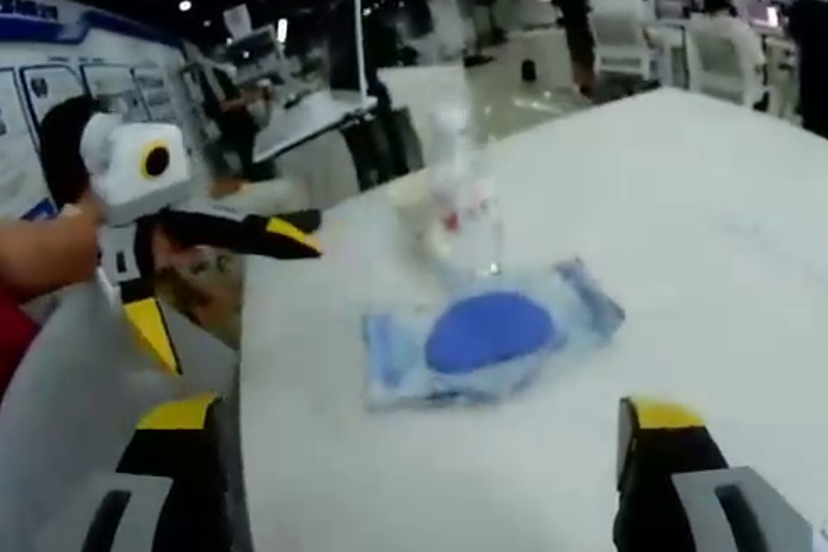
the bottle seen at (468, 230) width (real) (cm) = 6
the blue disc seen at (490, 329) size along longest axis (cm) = 11
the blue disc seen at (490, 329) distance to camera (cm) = 30
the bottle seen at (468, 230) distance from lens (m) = 0.32
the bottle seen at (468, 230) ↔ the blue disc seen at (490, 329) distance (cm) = 9
